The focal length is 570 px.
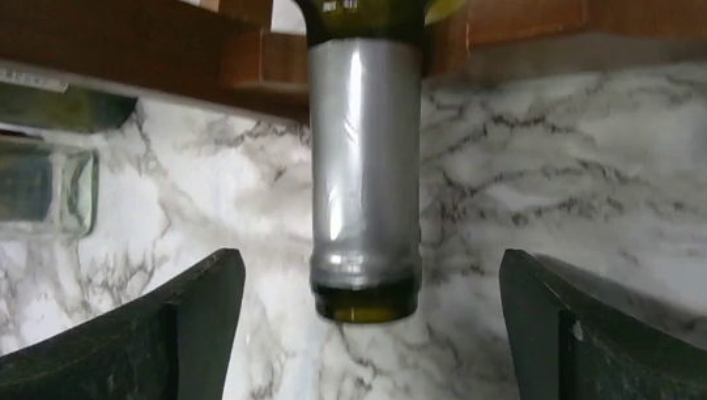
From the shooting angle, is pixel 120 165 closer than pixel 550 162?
No

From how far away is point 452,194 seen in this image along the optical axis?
0.166 meters

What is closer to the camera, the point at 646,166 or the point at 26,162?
the point at 646,166

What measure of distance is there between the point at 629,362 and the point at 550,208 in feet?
0.249

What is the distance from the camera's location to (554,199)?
144 mm

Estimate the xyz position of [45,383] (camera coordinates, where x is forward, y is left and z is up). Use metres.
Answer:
(0.069, 0.036, -0.021)

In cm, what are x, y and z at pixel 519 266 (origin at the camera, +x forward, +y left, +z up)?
(12.8, -3.8, -1.5)

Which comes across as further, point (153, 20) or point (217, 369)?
point (153, 20)

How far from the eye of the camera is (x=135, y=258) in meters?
0.302

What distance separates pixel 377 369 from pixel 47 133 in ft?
1.024

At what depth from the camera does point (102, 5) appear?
0.498 ft

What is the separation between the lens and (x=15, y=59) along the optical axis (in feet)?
0.458

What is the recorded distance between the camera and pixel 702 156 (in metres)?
0.120

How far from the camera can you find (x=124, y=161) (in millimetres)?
318

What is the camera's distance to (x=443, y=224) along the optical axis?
168 mm

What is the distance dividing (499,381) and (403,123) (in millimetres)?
75

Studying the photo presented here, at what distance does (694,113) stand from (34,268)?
0.413m

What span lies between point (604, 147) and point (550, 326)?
57mm

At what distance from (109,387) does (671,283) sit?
4.49 inches

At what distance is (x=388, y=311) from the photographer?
14.0cm

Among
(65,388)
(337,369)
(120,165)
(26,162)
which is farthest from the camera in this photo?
(26,162)

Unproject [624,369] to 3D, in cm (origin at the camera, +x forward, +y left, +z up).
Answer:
(7.1, -3.5, -2.2)

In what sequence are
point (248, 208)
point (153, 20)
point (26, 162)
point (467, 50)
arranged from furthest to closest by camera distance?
1. point (26, 162)
2. point (248, 208)
3. point (153, 20)
4. point (467, 50)
